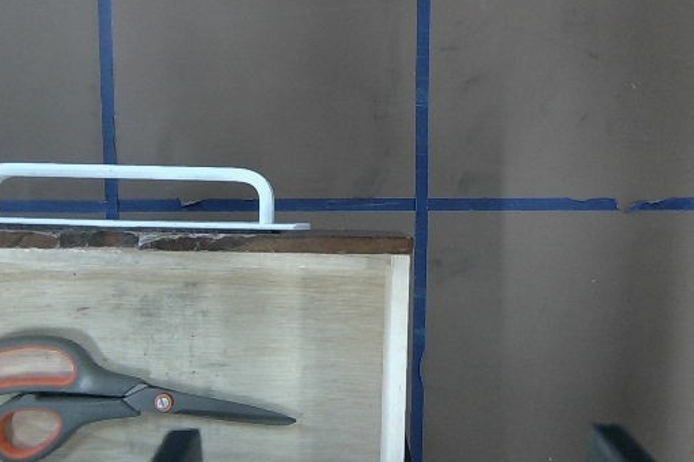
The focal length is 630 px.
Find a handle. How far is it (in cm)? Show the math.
Position in the image: (27, 363)
Endpoints: (54, 337), (54, 391)
Size in pixels = 391 - 337 = 54 px
Real size ≈ 3.3 cm
Distance from the camera = focal length · real size / size in pixels = 630 · 3.3 / 54 = 38.5 cm
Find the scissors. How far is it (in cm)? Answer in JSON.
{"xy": [65, 390], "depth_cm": 37.7}
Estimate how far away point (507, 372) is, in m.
0.51
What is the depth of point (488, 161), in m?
0.49
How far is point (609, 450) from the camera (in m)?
0.13
